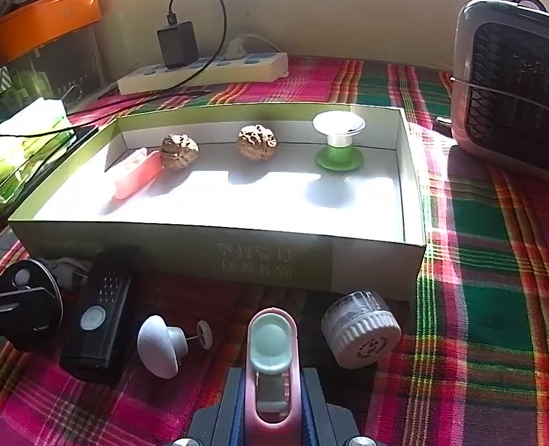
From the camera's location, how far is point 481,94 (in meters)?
0.214

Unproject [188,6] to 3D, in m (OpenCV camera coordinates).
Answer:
(-0.141, -0.381, 0.513)

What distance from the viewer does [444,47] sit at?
1.463 ft

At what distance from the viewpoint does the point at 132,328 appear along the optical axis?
15.4cm

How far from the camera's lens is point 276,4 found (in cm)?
48.5

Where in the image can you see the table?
(528, 340)

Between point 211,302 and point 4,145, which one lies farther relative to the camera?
point 4,145

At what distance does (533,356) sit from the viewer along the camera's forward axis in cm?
12.0

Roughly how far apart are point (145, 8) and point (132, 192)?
0.488 metres

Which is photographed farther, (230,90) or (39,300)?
(230,90)

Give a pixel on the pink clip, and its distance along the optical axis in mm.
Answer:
[272, 390], 101 mm

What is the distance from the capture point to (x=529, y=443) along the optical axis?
0.091m

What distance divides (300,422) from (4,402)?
0.503 feet

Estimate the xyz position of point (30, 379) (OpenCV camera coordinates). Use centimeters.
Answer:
(-12.6, 7.3, 13.4)

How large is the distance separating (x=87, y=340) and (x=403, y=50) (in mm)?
548

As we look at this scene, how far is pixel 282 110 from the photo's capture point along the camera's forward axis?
25.9 centimetres

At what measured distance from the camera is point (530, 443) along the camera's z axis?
0.091 metres

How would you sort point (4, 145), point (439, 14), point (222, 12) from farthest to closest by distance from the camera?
point (222, 12) → point (439, 14) → point (4, 145)

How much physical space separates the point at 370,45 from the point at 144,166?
1.362 ft
